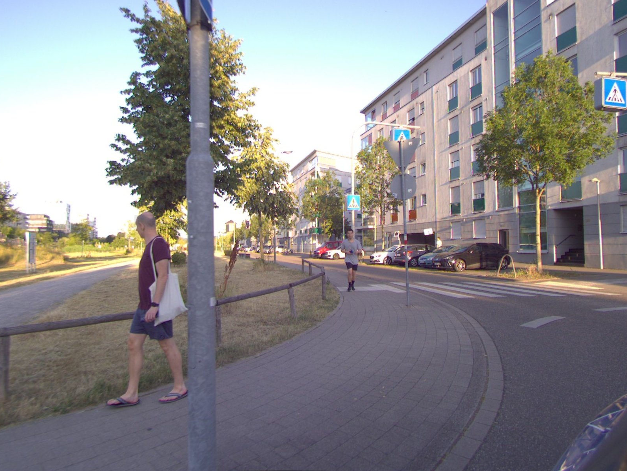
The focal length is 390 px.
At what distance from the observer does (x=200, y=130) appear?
7.19 ft

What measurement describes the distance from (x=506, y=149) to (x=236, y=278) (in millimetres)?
12917

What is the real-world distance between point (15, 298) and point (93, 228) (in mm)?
42273

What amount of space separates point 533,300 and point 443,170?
2640 cm

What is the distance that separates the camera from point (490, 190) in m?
29.2

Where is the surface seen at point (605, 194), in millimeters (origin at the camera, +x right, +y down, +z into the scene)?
(15173, -2071, 21367)

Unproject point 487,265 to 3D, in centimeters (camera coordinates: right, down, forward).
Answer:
(923, 151, 2149)

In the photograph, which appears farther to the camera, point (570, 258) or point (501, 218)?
point (501, 218)

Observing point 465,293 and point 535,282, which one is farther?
point 535,282

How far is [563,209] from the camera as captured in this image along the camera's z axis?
24.3 metres

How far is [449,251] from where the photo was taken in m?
22.0

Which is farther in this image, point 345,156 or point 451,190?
point 345,156

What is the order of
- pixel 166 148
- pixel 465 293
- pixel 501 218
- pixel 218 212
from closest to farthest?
1. pixel 218 212
2. pixel 166 148
3. pixel 465 293
4. pixel 501 218

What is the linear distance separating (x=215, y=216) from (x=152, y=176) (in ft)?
15.1

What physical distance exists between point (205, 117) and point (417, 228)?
3783cm

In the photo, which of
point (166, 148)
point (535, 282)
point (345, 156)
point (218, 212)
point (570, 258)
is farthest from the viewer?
point (345, 156)

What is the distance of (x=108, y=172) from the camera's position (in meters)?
6.79

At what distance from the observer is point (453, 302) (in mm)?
9440

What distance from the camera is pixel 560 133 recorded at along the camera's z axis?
1910cm

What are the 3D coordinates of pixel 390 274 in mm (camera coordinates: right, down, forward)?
(3457, 1681, 17988)

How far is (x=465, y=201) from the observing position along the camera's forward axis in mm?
31871

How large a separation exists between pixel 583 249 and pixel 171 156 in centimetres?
2482

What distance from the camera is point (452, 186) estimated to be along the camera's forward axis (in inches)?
1318
